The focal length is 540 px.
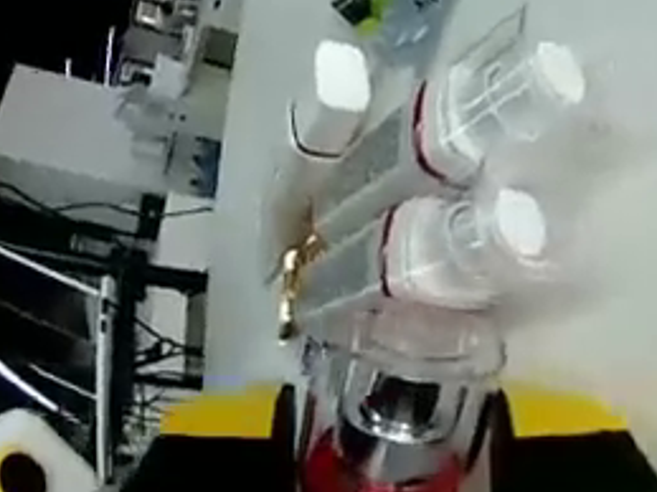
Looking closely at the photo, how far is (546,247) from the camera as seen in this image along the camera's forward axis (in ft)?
0.382

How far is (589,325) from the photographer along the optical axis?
0.102m

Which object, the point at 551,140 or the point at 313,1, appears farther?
the point at 313,1

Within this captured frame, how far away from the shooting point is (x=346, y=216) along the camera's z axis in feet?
0.572

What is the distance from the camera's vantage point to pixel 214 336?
1.888 feet

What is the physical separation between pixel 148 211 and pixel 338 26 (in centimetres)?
428.1

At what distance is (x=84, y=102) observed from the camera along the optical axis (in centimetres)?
418.2

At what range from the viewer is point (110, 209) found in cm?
429.0

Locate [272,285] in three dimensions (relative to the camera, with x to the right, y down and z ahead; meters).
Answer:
(-0.037, 0.027, 0.356)

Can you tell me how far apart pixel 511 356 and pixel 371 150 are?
0.071 meters

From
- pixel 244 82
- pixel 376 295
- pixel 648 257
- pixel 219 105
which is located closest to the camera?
pixel 648 257

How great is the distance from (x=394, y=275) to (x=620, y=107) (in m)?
0.065

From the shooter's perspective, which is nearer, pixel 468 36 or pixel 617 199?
pixel 617 199

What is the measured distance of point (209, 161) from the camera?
13.002 feet

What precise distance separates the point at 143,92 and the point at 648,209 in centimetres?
392.4

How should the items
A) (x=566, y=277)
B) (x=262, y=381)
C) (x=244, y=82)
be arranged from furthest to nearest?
(x=244, y=82)
(x=262, y=381)
(x=566, y=277)

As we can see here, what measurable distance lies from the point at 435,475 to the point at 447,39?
0.141 metres

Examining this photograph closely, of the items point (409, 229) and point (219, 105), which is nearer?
point (409, 229)

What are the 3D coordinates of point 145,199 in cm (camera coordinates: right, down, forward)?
(-150.6, -34.1, 421.6)

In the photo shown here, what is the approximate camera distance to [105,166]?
4.076 m

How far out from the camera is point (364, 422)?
0.318 feet

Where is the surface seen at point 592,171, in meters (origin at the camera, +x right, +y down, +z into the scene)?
(0.057, -0.015, 0.105)

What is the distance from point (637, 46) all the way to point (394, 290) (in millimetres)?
80
